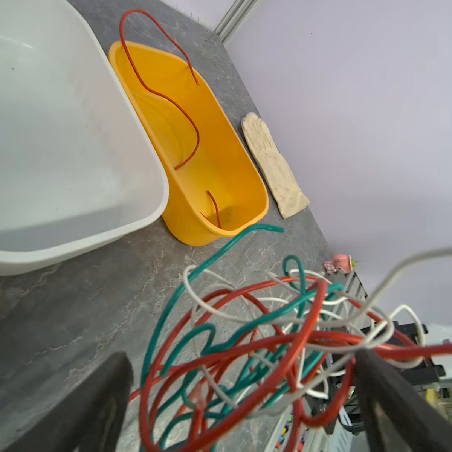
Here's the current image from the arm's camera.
Is the pointing axis of your fingers within 5 centimetres of the yellow bin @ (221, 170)? Answer: yes
To have my jaws aim straight at the white tray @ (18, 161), which way in my camera view: up or down? Answer: up
how far in front of the tool tip is the white tray, along the approach
I need it in centimeters. Just the number. Answer: 16.0
How far should the end effector advance along its axis to be level with the yellow bin, in centimeters? Just the number. Answer: 34.0
